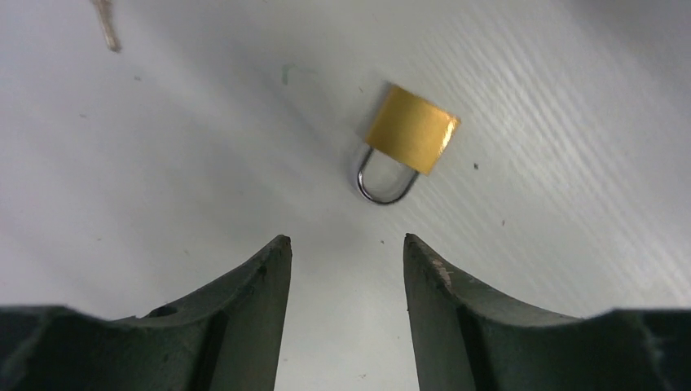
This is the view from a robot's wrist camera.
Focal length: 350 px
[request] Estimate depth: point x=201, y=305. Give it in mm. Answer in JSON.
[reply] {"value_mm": 78}
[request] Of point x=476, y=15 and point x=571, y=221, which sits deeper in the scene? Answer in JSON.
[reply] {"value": "point x=571, y=221"}
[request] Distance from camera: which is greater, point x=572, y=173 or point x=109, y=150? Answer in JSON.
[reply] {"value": "point x=109, y=150"}
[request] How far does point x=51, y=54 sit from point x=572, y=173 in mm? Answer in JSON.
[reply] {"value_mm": 280}
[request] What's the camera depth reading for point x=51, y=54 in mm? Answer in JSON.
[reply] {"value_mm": 188}
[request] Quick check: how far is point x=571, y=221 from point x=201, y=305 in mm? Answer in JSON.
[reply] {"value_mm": 182}
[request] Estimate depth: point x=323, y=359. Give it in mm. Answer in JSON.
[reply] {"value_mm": 231}
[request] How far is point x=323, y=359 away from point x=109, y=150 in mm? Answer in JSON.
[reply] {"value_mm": 183}
